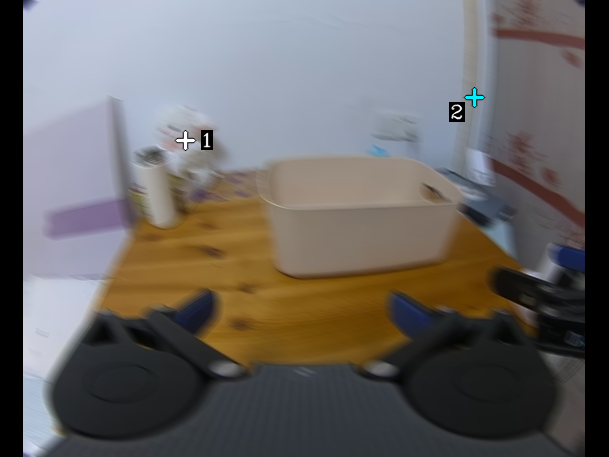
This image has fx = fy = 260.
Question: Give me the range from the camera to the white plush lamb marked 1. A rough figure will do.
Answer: ~0.57 m

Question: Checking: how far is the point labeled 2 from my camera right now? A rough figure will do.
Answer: ~0.74 m

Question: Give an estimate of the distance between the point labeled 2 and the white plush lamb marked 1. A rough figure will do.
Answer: ~0.98 m

